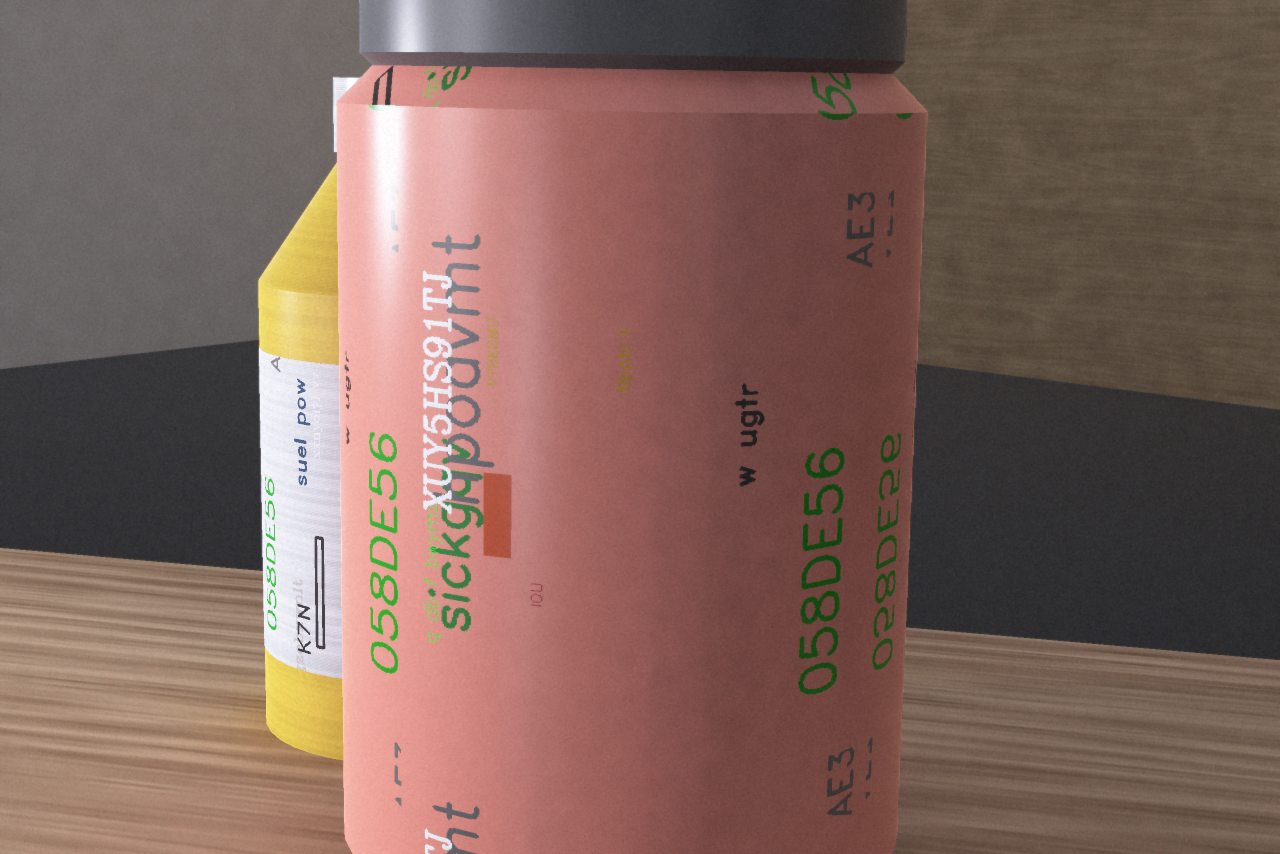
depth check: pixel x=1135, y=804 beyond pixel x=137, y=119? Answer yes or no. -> No.
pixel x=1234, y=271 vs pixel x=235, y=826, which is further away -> pixel x=1234, y=271
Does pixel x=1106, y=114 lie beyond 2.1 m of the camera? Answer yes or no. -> Yes.
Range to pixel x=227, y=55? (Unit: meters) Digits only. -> 3.59
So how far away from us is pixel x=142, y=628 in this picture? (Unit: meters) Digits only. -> 0.42
